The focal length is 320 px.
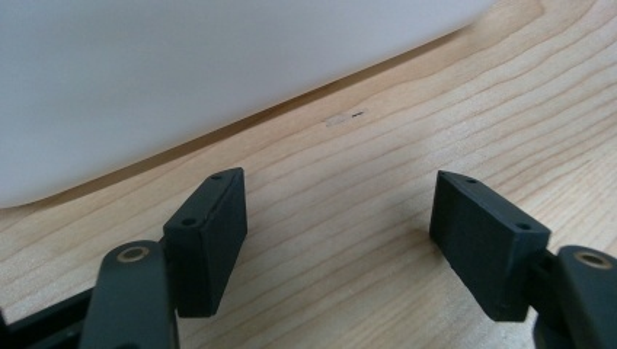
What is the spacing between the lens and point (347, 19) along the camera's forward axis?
0.366ft

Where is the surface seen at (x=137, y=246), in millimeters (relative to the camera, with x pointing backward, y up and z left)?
(-65, -15, 36)

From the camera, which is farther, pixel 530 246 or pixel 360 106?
pixel 360 106

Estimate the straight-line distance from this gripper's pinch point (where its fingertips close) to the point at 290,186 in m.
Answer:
0.017

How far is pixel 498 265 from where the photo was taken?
0.068m

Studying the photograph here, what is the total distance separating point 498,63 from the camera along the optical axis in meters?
0.150

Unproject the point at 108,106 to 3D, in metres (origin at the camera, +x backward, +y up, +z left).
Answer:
(-0.094, 0.020, 0.060)

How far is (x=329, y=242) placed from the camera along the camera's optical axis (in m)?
0.107

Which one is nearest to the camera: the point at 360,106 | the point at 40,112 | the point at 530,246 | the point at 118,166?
the point at 530,246

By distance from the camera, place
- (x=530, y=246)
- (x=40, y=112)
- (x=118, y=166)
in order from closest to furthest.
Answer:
1. (x=530, y=246)
2. (x=40, y=112)
3. (x=118, y=166)

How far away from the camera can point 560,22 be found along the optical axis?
165 millimetres

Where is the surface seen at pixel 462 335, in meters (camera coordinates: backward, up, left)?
(-0.093, -0.048, -0.045)

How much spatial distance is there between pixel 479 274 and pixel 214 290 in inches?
2.40

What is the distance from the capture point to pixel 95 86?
8.8 centimetres

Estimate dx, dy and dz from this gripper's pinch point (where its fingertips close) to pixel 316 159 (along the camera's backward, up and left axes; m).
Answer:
(-0.009, 0.013, 0.007)

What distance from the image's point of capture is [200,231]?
65mm

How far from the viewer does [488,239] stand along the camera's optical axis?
71 millimetres

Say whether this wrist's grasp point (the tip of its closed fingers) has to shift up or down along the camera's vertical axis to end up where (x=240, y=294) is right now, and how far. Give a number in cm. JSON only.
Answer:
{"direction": "down", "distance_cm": 3.0}

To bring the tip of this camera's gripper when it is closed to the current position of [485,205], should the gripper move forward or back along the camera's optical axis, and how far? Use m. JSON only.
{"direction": "back", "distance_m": 0.041}

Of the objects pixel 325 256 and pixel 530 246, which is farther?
pixel 325 256

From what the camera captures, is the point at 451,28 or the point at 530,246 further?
the point at 451,28

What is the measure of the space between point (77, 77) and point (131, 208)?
4.7cm

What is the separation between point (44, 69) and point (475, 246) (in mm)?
115

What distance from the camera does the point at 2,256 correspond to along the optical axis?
0.336ft

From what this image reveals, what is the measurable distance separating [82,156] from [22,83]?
2.8 cm

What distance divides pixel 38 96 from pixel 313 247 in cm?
8.9

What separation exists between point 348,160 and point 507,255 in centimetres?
6.6
